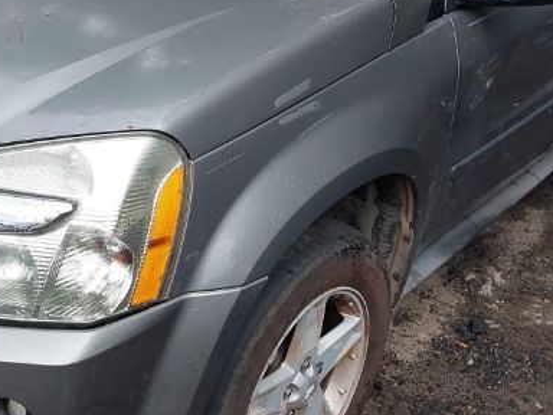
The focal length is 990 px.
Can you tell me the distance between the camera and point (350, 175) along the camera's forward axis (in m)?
2.36

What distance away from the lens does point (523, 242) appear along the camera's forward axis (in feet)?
14.5

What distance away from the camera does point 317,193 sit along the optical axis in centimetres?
224

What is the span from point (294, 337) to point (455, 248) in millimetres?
1017

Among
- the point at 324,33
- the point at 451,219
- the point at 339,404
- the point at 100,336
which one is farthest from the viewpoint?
the point at 451,219

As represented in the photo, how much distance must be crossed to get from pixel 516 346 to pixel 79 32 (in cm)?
214

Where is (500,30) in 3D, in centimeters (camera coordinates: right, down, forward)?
(66, -52, 297)

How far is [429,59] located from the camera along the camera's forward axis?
104 inches

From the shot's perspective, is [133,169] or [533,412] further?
[533,412]

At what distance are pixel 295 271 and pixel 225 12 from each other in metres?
0.64

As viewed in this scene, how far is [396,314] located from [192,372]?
5.83ft

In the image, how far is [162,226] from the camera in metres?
1.94

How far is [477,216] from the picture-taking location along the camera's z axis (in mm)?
3489

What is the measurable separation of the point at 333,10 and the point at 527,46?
100cm

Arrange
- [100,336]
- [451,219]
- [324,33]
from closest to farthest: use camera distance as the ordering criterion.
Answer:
[100,336] < [324,33] < [451,219]

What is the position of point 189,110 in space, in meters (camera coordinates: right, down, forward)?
(-0.18, -0.20, 1.98)

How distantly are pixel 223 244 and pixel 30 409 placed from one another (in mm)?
500

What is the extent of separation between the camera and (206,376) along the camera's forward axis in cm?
209

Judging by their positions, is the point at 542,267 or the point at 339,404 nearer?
the point at 339,404

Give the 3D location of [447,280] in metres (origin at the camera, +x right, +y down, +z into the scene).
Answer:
(0.66, 0.28, 4.02)

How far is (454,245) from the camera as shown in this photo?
3.29 meters

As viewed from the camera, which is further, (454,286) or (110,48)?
(454,286)

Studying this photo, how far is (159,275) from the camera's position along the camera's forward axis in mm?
1951
